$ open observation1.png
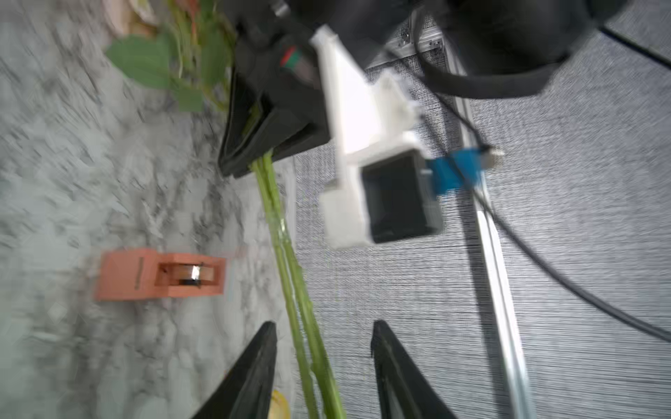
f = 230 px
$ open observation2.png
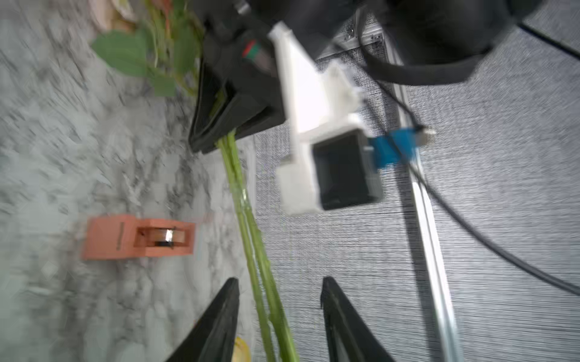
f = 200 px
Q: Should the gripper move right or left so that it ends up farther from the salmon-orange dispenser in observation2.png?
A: Right
